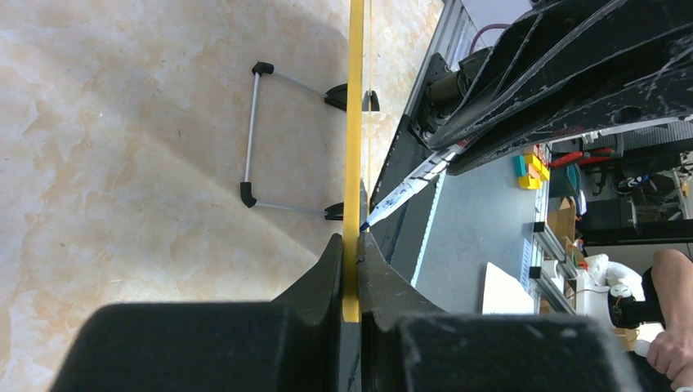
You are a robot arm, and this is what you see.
[request] How far ahead along the tool axis is the marker at (436,163) from the TCP?
[reply] 47 mm.
[request] Give the horizontal offset in the image from the fingertips to the marker at (436,163).
[reply] 43 mm right.
